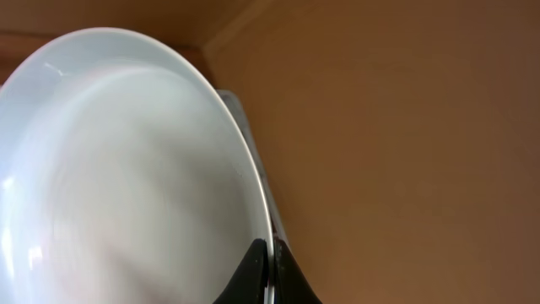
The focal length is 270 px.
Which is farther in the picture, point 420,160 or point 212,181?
point 420,160

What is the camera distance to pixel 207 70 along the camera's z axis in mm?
603

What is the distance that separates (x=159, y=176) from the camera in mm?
140

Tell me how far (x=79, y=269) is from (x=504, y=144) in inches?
17.52

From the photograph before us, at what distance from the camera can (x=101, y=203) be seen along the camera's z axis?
0.150 meters

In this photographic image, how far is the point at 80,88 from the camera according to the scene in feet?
0.468

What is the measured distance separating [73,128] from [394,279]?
48.9 cm

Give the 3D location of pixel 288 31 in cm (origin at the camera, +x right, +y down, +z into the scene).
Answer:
(3.6, -20.8, 47.6)

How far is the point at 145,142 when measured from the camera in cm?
14.0

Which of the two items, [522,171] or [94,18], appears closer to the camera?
[522,171]

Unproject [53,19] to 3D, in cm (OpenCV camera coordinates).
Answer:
(-28.6, -17.7, 36.3)

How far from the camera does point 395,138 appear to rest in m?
0.409

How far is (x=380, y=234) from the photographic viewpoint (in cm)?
44.7

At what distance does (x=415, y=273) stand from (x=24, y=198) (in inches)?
19.32

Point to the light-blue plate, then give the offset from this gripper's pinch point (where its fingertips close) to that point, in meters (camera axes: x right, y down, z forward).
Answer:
(127, 170), offset (-0.074, -0.025, 0.050)

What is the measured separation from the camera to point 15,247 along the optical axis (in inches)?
6.06

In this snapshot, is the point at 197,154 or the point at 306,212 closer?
the point at 197,154

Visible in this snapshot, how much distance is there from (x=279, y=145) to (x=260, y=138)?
4.7 centimetres
